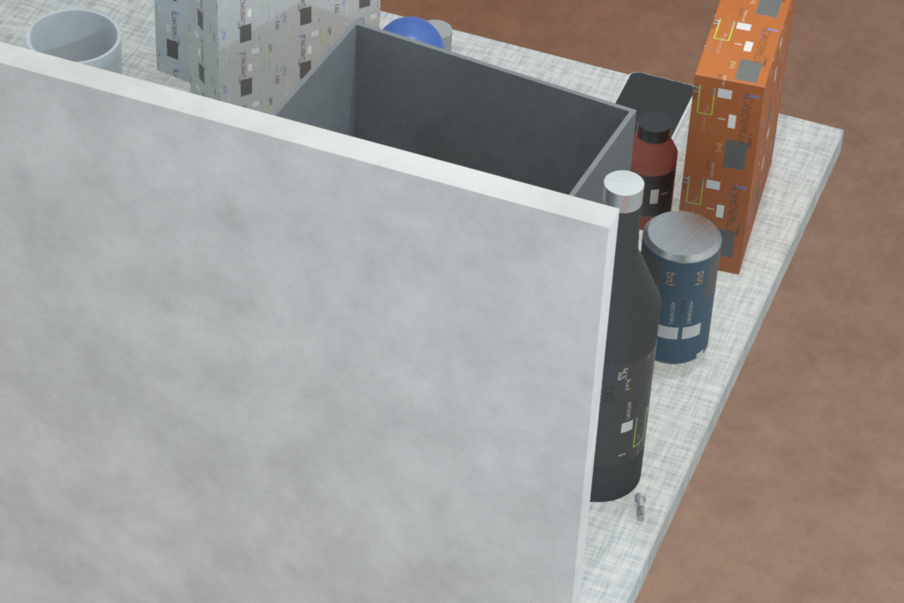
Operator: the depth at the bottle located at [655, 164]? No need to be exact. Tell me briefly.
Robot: It's about 2.5m away.
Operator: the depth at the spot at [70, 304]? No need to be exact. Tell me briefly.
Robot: It's about 1.9m away.
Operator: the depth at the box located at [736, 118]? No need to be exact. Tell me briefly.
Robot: It's about 2.4m away.
